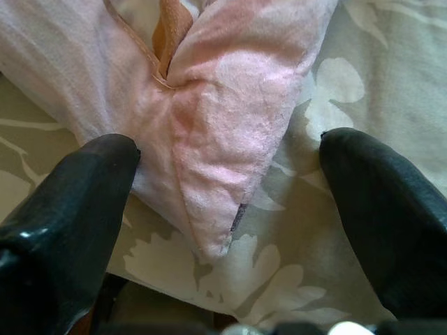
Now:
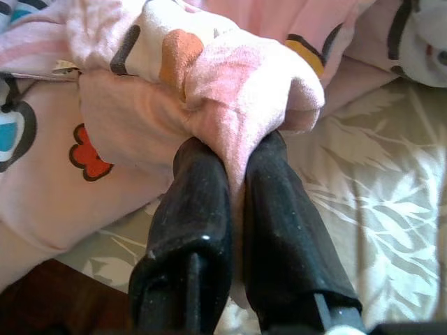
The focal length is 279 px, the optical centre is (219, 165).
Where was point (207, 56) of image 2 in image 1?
moved
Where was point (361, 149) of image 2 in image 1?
out of view
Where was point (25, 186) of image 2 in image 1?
out of view
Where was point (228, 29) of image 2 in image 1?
moved
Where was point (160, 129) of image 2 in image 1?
moved
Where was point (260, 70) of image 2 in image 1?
moved
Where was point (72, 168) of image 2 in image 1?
out of view
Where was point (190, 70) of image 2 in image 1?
moved
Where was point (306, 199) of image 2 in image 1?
on the gripper
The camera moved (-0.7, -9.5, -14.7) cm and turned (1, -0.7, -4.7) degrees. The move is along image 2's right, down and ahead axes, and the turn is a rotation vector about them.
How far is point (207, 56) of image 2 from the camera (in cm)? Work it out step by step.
Match in image 1: it moved, so can't triangulate
Depth ≈ 8.4 cm
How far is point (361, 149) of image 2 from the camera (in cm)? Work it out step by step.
Match in image 1: out of view, so can't triangulate
Depth ≈ 27.6 cm
